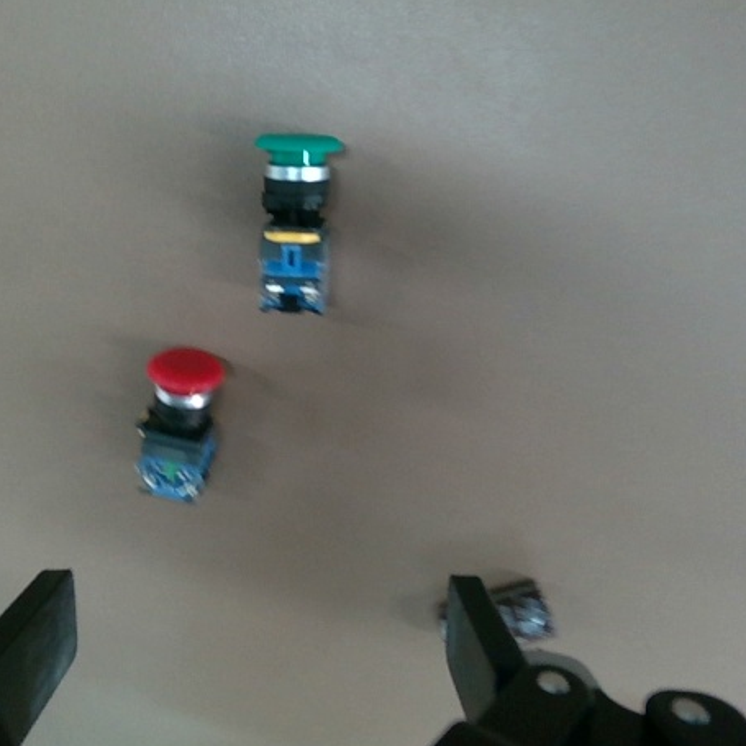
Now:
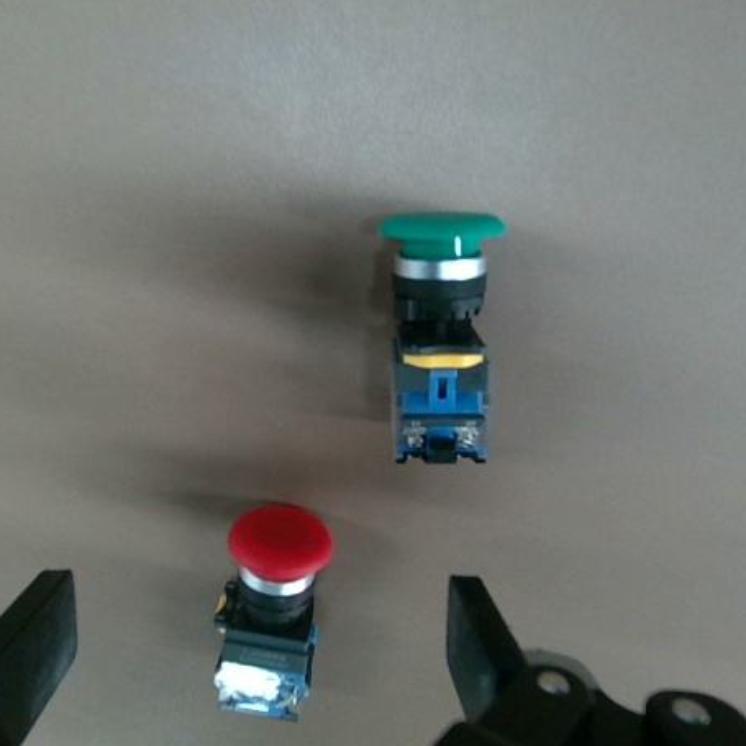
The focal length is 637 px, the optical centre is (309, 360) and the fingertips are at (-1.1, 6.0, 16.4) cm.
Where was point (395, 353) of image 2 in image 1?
[261, 232]
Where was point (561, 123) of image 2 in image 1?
[394, 74]
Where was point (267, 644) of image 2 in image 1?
[174, 443]
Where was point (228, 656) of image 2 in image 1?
[146, 451]
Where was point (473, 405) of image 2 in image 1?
[312, 272]
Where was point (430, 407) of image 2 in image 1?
[283, 271]
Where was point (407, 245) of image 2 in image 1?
[271, 154]
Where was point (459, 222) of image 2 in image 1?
[308, 139]
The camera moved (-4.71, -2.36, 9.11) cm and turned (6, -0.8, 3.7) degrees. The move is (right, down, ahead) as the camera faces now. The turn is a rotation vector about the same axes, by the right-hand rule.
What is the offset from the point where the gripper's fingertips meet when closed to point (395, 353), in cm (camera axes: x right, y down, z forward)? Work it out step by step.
Same point in image 1: (261, 232)
Lens distortion: small
Without the rotation = (261, 232) rotated by (-6, 0.8, -3.7) degrees = (265, 303)
Parallax in x = 265 − 395 = -130 px
Pixels from centre = 265 − 309 = -44 px
Depth = (focal length × move right − pixels from centre × move ahead) ÷ parallax = (637 × (-4.71) − (-44) × 9.11) ÷ (-130) = (-3000.27 − (-400.84)) ÷ (-130) = -2599.43 ÷ (-130) = 20.0 cm
Right of the camera = (x − centre x) × depth ÷ focal length = (395 − 309) × 20.0 ÷ 637 = 2.7 cm
Down from the camera = (y − centre y) × depth ÷ focal length = (353 − 360) × 20.0 ÷ 637 = -0.2 cm
Offset = (right, down, depth) − fingertips = (2.7, -0.2, 20.0) − (-1.1, 6.0, 16.4) = (3.8, -6.2, 3.6) cm
Between the fingers? no
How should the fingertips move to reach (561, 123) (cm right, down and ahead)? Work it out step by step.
Same point in image 1: (394, 74)
Lens distortion: small
Without the rotation = (394, 74) rotated by (-6, 0.8, -3.7) degrees = (384, 145)
Parallax in x = 384 − 561 = -177 px
Pixels from centre = 384 − 309 = 75 px
Depth = (focal length × move right − pixels from centre × move ahead) ÷ parallax = (637 × (-4.71) − 75 × 9.11) ÷ (-177) = (-3000.27 − 683.25) ÷ (-177) = -3683.52 ÷ (-177) = 20.8 cm
Right of the camera = (x − centre x) × depth ÷ focal length = (561 − 309) × 20.8 ÷ 637 = 8.2 cm
Down from the camera = (y − centre y) × depth ÷ focal length = (123 − 360) × 20.8 ÷ 637 = -7.7 cm
Offset = (right, down, depth) − fingertips = (8.2, -7.7, 20.8) − (-1.1, 6.0, 16.4) = (9.3, -13.7, 4.4) cm
Between the fingers? no
